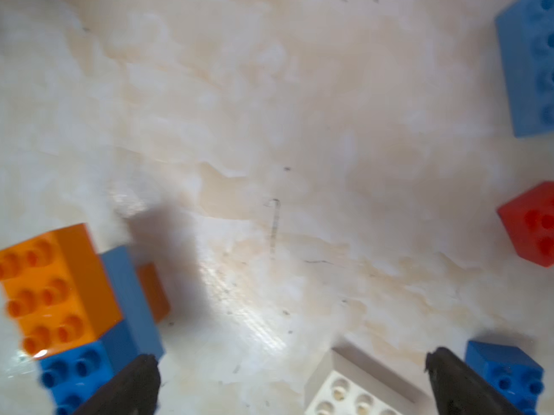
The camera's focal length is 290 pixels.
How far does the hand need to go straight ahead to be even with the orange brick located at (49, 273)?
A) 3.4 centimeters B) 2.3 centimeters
A
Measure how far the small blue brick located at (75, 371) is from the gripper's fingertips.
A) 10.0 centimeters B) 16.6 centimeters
A
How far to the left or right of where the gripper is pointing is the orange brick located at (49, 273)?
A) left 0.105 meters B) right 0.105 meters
A
